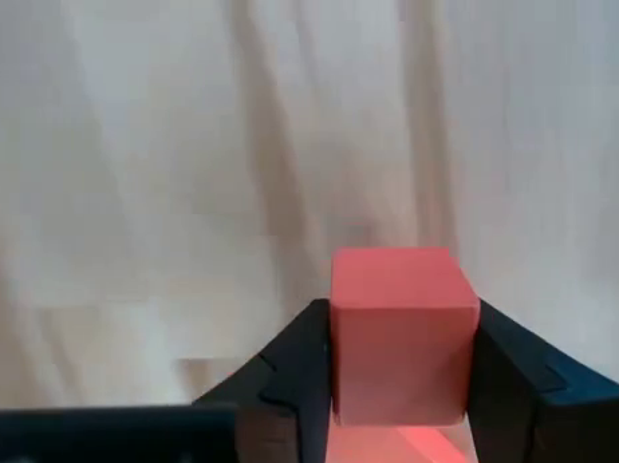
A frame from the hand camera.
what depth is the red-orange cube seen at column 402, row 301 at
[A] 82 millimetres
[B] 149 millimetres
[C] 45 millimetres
A
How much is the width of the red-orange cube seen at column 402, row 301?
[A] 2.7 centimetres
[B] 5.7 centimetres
A
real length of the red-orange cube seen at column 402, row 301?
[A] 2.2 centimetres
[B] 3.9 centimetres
B
